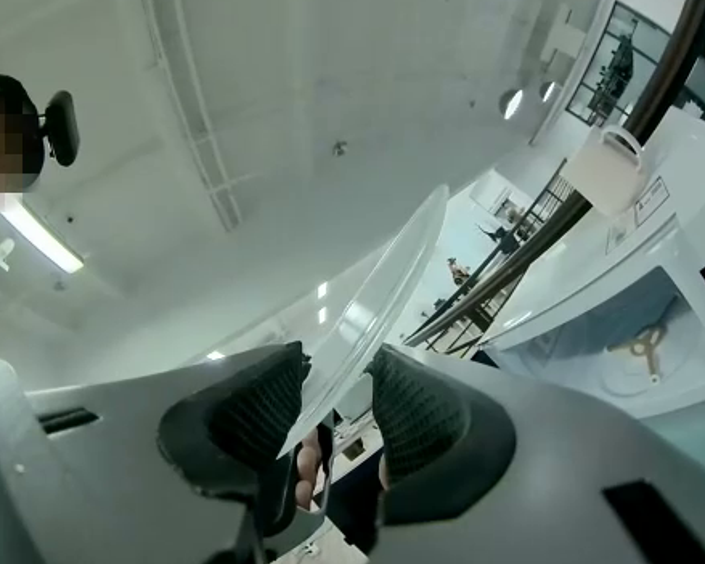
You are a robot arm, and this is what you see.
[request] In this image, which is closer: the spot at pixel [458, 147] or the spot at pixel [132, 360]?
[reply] The spot at pixel [132, 360].
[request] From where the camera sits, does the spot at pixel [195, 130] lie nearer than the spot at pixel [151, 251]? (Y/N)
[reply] Y.
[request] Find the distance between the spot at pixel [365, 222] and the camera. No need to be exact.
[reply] ~3.2 m.
